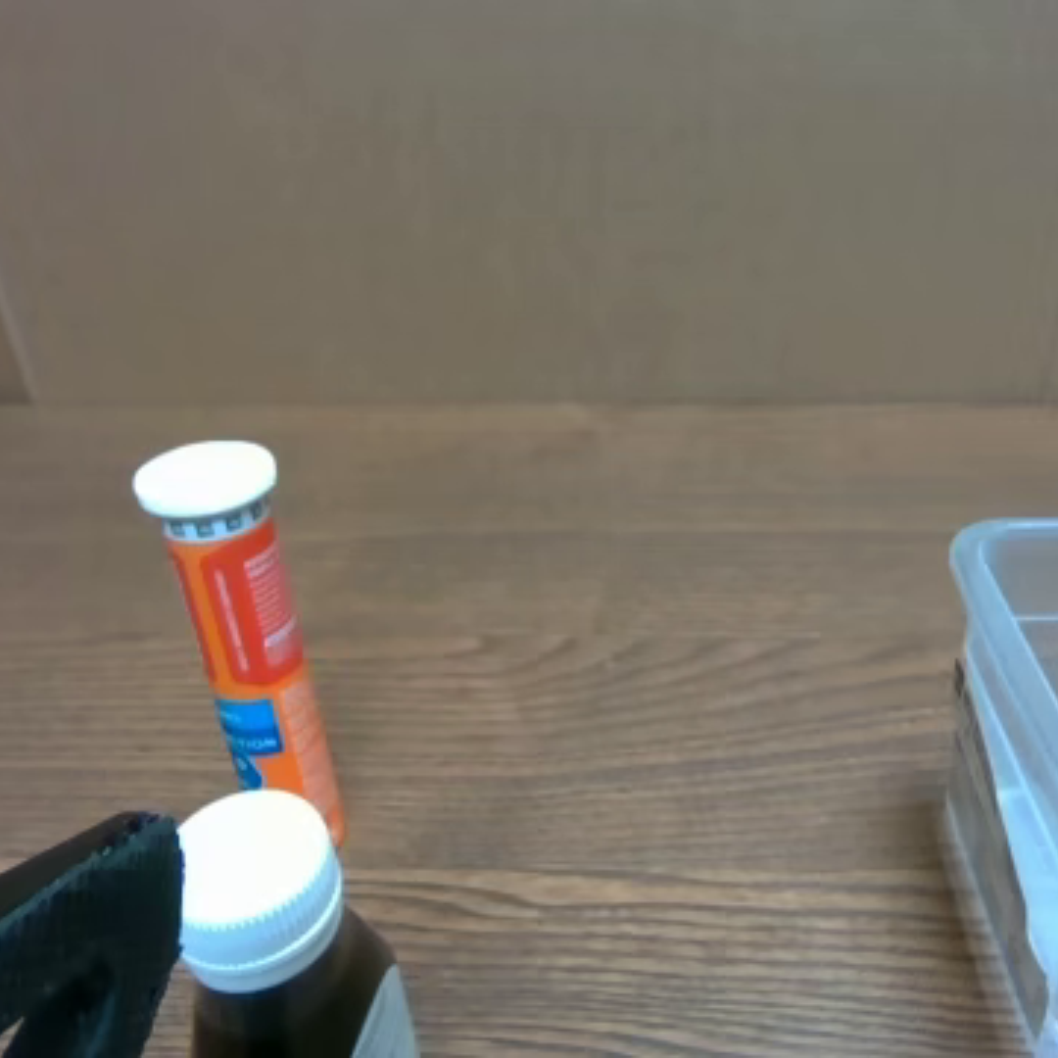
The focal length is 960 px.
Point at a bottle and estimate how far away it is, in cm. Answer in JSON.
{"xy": [289, 959], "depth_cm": 16.4}
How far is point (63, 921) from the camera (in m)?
0.076
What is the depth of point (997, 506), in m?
0.496
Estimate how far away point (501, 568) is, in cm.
45.3
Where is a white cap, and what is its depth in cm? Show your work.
Pixel: (263, 891)
Endpoints: (261, 792), (261, 988)
Apparent size = 988 - 792 = 196 px
Physical size ≈ 3.4 cm
Distance from the camera = focal length · physical size / apparent size = 960 · 3.4 / 196 = 16.7 cm
